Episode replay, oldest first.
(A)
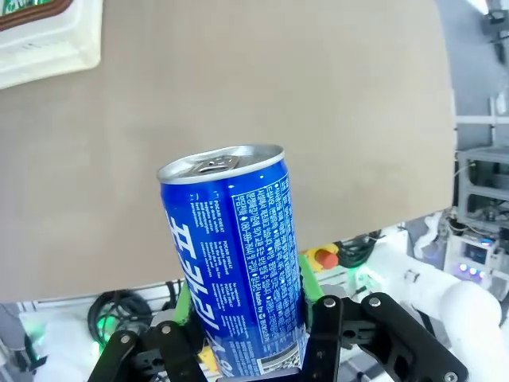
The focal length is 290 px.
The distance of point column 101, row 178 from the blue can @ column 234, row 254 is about 14.1 inches.
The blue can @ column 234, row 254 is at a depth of 3.9 inches.
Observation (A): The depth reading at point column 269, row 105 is 17.6 inches.
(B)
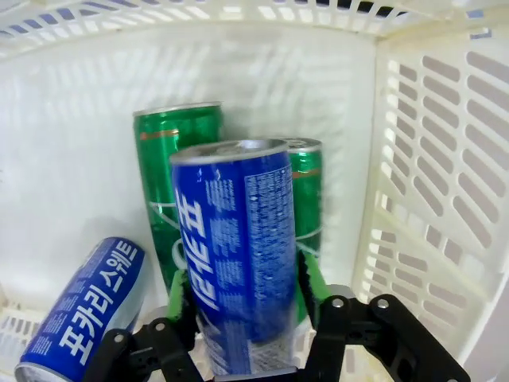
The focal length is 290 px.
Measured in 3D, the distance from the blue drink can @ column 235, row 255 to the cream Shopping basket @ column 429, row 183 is 4.4 inches.
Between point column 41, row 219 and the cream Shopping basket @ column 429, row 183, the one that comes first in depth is the cream Shopping basket @ column 429, row 183.
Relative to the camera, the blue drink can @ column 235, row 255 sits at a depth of 4.1 inches.
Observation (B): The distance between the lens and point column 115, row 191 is 7.4 inches.
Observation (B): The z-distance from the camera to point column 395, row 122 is 6.7 inches.
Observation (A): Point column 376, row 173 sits 22.1 inches from the camera.
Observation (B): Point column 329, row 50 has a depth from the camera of 6.7 inches.
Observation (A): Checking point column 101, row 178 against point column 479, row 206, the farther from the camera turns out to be point column 479, row 206.
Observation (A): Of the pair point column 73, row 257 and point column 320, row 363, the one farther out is point column 73, row 257.
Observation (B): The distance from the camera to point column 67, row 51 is 5.8 inches.
